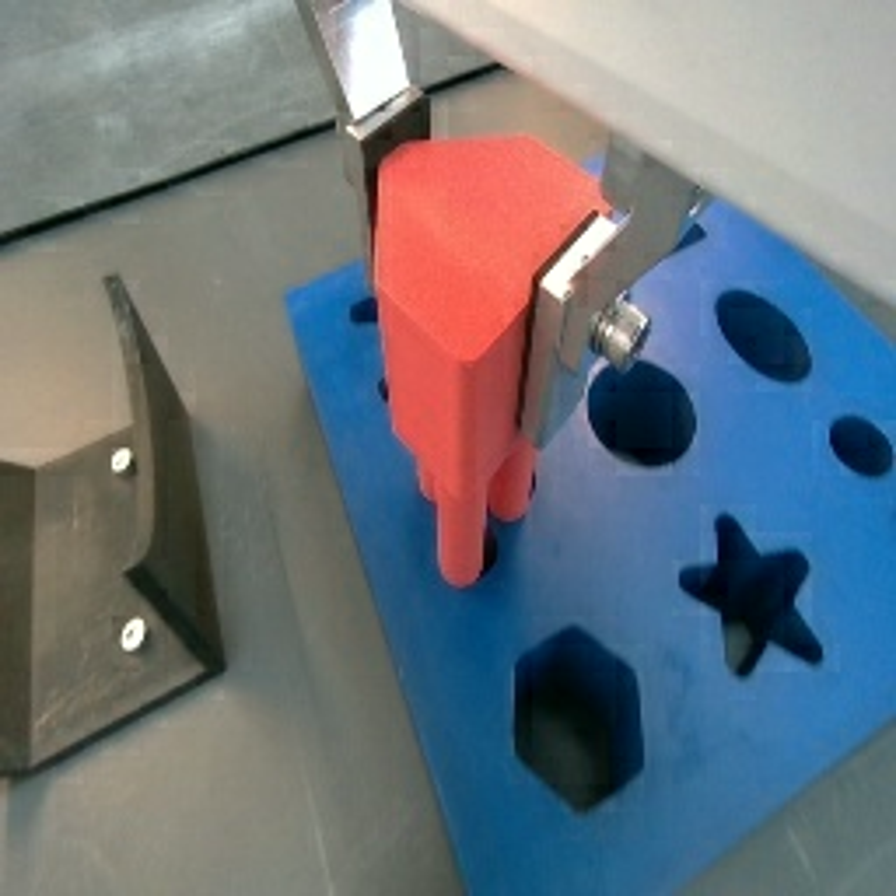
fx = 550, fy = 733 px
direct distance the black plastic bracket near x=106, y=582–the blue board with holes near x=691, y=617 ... 24.4 cm
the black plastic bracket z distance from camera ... 24.7 cm
